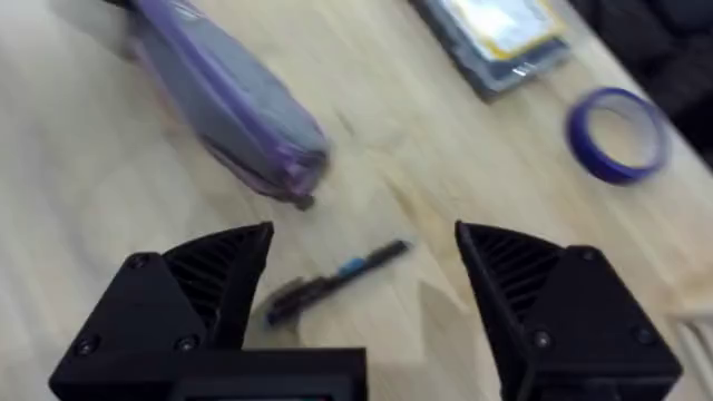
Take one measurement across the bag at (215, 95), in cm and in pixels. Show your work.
Real size ≈ 7.3 cm
Edge pixels: (189, 122), (253, 56)
Size in pixels = √((253 − 189)² + (122 − 56)²) = 92 px
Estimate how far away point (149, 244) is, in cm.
32.8
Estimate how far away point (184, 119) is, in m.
0.364
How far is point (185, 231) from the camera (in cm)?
33.5
